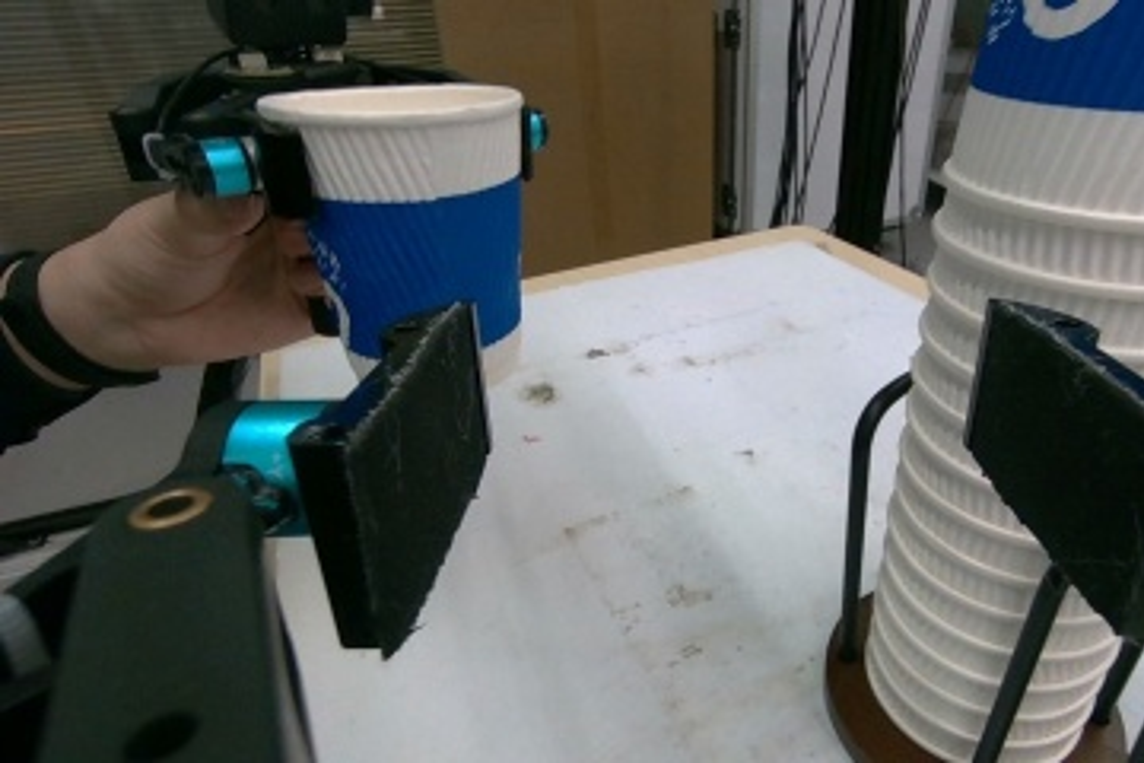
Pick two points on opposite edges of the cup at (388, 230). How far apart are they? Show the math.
True size ≈ 5.9 cm
Edge pixels: (311, 229), (520, 232)
Apparent size = sqrt((520 - 311)^2 + (232 - 229)^2) = 209 px
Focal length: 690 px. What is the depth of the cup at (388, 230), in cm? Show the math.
Distance = focal length * true size / apparent size = 690 * 5.9 / 209 = 19.5 cm
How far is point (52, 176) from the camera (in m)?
1.641
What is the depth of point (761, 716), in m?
0.269
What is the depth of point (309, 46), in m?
0.252
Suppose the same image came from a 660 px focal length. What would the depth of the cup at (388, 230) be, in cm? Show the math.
Distance = focal length * true size / apparent size = 660 * 5.9 / 209 = 18.6 cm
